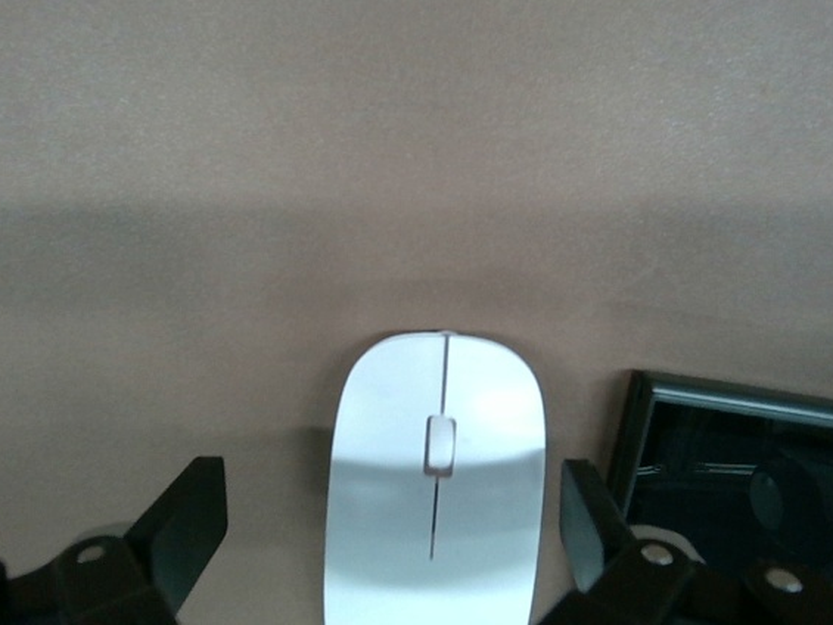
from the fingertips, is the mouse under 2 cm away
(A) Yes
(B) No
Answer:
(B)
